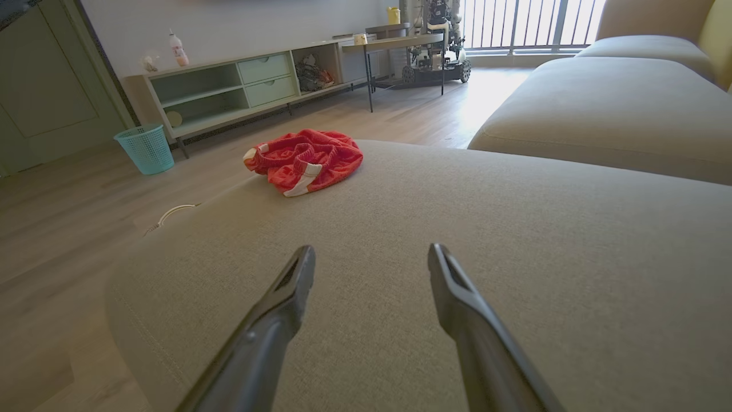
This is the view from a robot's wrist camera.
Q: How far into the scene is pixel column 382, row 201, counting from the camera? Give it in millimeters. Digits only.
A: 340
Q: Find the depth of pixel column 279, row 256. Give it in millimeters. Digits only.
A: 289
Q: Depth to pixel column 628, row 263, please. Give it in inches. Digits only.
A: 8.4
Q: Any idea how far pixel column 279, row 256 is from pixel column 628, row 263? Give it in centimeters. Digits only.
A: 29.9
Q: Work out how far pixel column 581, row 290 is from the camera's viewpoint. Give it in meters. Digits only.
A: 0.200
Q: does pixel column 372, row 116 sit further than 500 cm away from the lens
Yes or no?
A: No.
